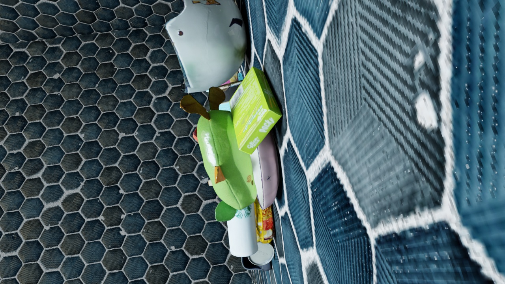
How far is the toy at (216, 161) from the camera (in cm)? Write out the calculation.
Edges: (188, 94), (228, 220)
Actual size ≈ 24.5 cm
Apparent size = √((228 − 188)² + (220 − 94)²) = 132 px
Focal length ≈ 360 px
Depth = focal length × actual size ÷ apparent size = 360 × 24.5 ÷ 132 = 66.8 cm
